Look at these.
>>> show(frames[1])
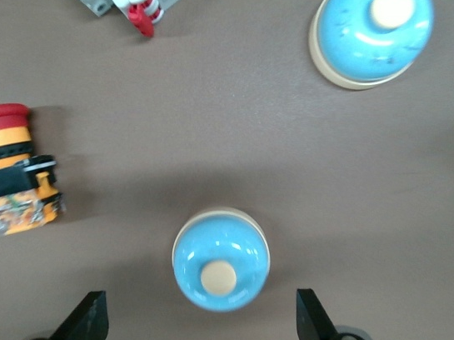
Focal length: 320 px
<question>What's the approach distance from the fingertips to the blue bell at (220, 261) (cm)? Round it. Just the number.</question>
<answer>2</answer>
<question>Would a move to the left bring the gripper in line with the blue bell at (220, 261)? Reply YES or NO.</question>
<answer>NO</answer>
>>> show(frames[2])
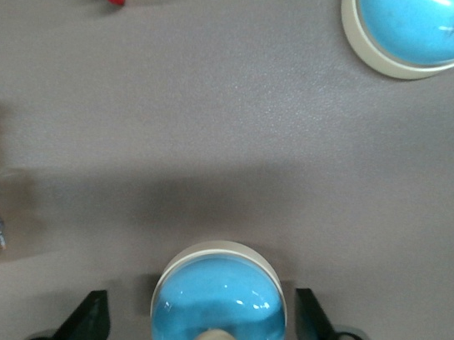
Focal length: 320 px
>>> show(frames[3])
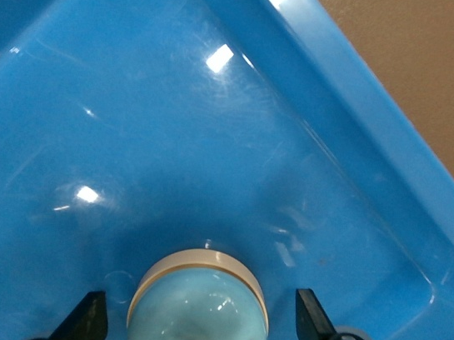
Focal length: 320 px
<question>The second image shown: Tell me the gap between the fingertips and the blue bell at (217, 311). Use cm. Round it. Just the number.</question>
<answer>4</answer>
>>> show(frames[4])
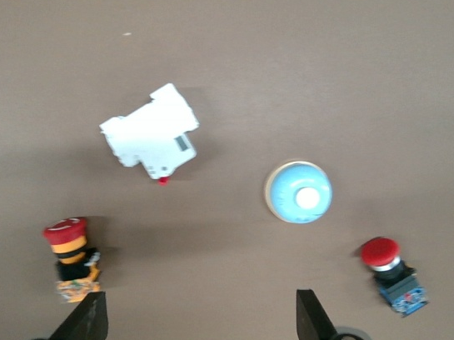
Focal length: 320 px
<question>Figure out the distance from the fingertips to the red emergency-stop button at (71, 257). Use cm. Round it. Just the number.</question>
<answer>19</answer>
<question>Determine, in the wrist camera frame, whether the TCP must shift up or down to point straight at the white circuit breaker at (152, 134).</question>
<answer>up</answer>
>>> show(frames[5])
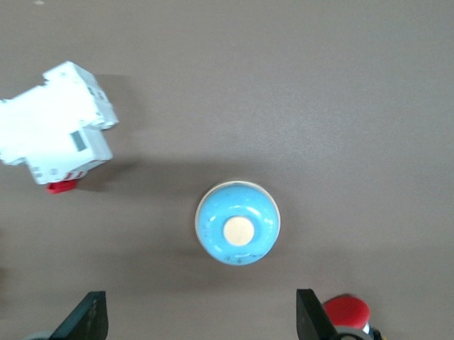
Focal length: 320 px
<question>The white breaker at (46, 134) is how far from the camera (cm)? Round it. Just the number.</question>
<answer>22</answer>
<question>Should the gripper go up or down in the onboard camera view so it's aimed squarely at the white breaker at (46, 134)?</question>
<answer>up</answer>
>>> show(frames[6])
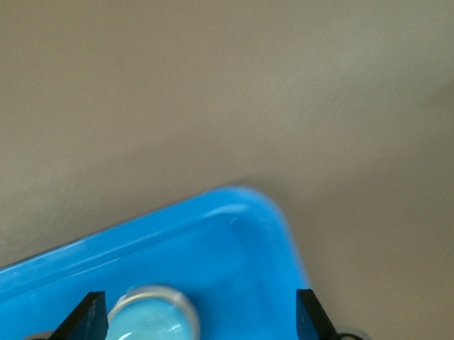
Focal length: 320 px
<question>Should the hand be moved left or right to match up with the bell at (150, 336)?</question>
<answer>left</answer>
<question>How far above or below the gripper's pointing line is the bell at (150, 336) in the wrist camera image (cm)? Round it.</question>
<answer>down 5</answer>
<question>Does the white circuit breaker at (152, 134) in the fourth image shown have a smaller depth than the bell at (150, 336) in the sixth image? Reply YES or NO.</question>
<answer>NO</answer>
